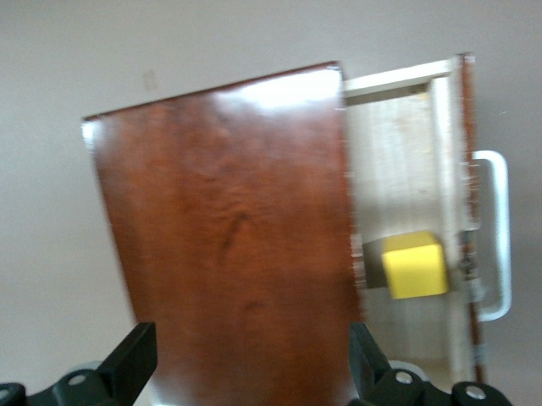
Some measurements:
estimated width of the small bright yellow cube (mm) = 56
